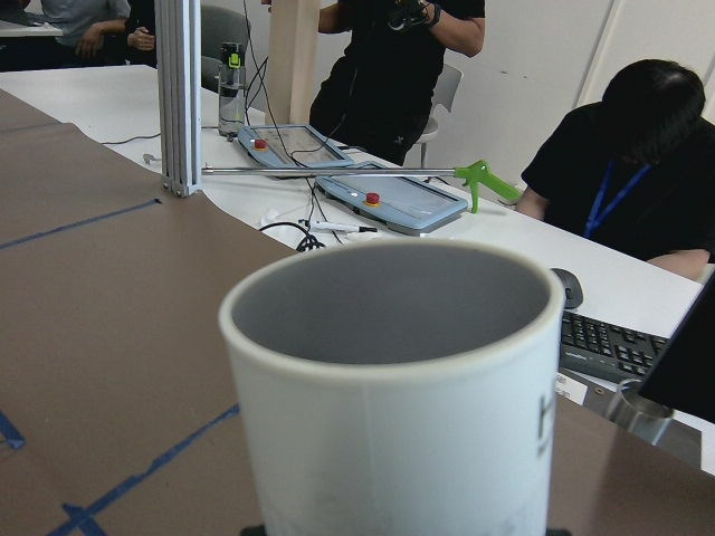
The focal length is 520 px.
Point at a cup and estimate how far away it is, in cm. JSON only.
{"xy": [442, 451], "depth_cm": 10.3}
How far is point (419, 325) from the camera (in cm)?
15.4
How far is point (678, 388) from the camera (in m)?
0.508
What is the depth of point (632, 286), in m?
1.011
